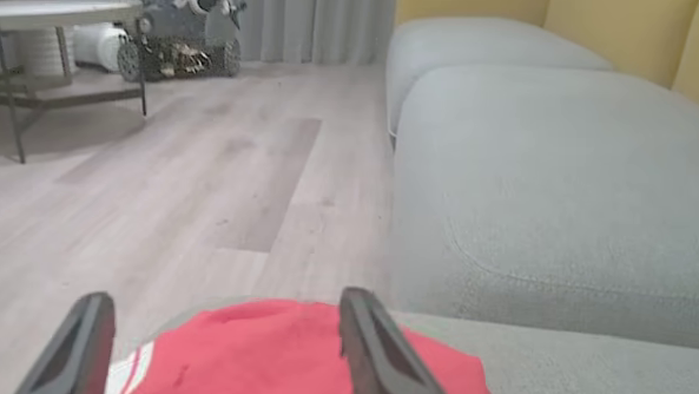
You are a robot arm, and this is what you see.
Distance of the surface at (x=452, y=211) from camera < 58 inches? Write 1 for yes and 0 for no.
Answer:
1
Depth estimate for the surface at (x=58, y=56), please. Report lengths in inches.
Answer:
113.8 inches
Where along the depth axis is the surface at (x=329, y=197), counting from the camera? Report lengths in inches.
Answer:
65.2 inches
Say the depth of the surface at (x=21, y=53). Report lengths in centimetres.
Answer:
291.4 centimetres
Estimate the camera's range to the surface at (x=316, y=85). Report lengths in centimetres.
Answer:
312.0 centimetres
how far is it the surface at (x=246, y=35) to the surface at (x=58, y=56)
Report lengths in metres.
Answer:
1.229 metres
